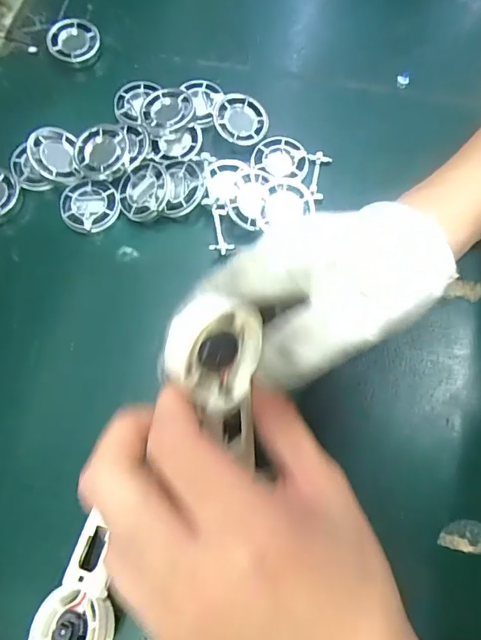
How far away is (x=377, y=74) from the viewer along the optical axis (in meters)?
0.351

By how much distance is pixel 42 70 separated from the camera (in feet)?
1.177

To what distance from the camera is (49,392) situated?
27.6 centimetres

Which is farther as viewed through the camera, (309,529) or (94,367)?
(94,367)

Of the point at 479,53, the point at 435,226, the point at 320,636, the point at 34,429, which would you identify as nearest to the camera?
the point at 320,636

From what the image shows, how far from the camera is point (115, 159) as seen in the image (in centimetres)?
30.2

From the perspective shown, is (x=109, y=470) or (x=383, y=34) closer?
(x=109, y=470)

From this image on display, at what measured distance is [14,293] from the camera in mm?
285

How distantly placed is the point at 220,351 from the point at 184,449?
0.040m

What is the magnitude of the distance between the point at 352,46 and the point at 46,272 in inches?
11.68

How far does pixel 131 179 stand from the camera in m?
0.299

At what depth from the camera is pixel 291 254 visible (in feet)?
0.677

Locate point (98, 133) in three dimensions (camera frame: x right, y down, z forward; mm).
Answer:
(-95, -125, 303)

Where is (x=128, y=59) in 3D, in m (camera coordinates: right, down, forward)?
(-0.089, -0.208, 0.360)

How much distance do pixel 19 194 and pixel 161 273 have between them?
0.371 ft

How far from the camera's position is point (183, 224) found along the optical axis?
308 millimetres

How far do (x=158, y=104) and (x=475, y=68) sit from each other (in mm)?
250

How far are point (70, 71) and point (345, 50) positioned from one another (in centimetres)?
22.1

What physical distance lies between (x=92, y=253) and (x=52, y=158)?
72mm

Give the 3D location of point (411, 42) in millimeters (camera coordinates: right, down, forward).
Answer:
(138, -224, 365)

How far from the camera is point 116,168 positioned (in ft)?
0.989

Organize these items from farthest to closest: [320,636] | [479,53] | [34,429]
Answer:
[479,53] > [34,429] > [320,636]

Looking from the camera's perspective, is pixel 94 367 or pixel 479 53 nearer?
pixel 94 367
